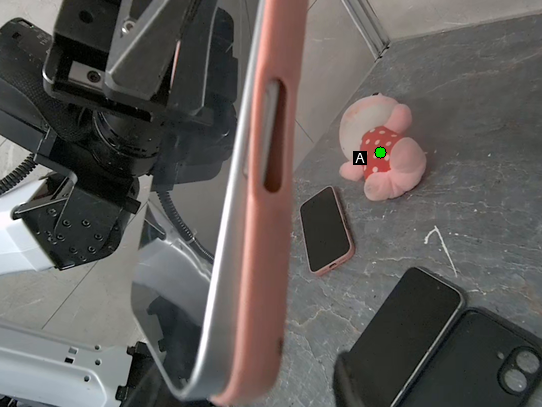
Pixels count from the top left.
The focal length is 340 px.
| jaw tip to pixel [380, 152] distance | 411 mm |
